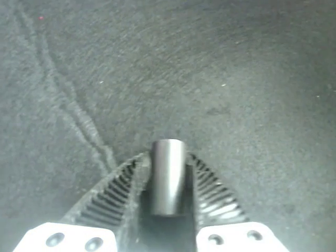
Q1. How wide is the dark grey sleeve located at column 168, row 183, for grasping purposes? I need it in centimeters. Leave out the unit.
A1. 1.5

Q2. The dark grey sleeve located at column 168, row 183 — real length? I need it in centimeters. Leave out the unit.
A2. 3.3

Q3. Could you estimate how far the dark grey sleeve located at column 168, row 183 is from the camera? I need it in centimeters. Leave out the unit.
A3. 10.5

